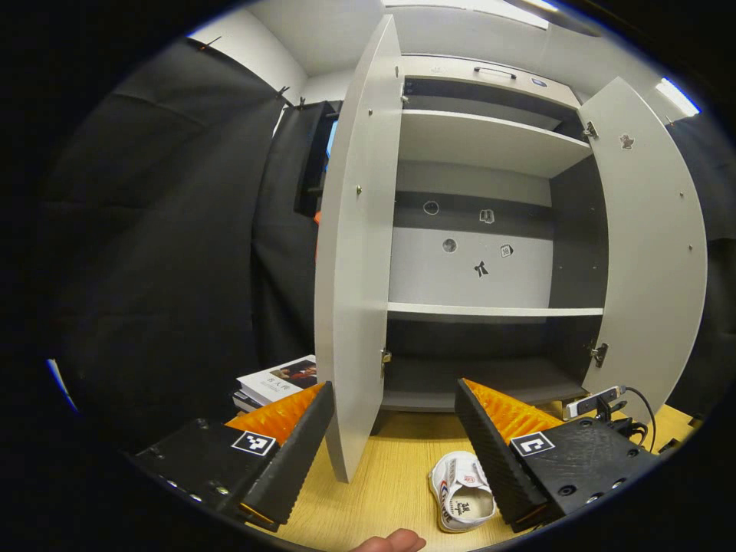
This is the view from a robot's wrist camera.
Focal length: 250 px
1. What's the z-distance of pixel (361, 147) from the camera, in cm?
Maybe 18.0cm.
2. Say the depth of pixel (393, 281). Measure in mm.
Roughly 640mm from the viewpoint.
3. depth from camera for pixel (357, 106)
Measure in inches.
It's about 6.0in away.
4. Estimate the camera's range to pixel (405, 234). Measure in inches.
24.6in from the camera.
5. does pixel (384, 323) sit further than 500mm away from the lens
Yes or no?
no
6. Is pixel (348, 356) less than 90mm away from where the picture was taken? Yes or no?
no
